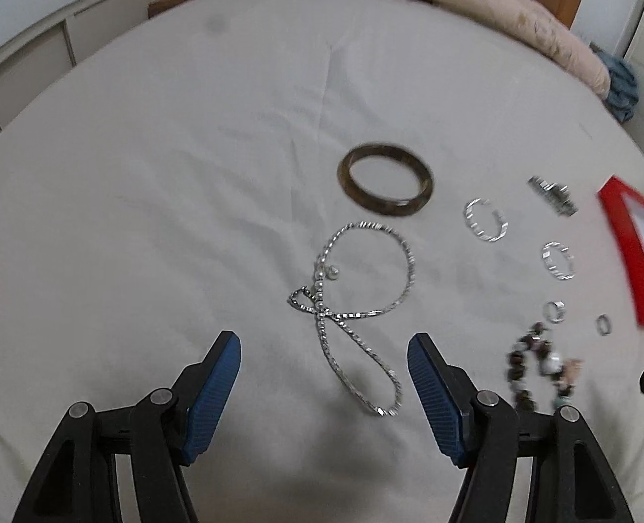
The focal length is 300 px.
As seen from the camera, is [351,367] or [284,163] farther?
[284,163]

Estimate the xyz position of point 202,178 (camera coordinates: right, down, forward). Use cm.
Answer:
(-9.0, -6.3, 21.0)

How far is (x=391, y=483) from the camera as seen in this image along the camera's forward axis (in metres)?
0.122

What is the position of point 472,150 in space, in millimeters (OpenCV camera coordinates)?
(155, -114, 269)

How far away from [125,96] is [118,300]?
0.284m

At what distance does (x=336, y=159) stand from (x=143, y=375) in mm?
206

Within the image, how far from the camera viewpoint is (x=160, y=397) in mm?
73

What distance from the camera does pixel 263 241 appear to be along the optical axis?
187 millimetres

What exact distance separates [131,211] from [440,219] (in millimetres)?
230

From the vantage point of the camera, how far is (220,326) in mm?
157

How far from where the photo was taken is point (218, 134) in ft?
0.784

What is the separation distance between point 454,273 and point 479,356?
59mm

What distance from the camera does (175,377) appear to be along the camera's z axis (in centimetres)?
13.9

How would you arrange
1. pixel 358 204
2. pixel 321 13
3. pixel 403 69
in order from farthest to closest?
pixel 321 13 → pixel 403 69 → pixel 358 204

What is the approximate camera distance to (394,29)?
1.626 feet

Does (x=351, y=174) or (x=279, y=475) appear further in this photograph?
(x=351, y=174)

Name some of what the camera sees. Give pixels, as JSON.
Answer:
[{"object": "dark brown bangle", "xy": [386, 181]}, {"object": "silver chain necklace", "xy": [357, 302]}]

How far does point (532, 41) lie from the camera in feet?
2.554
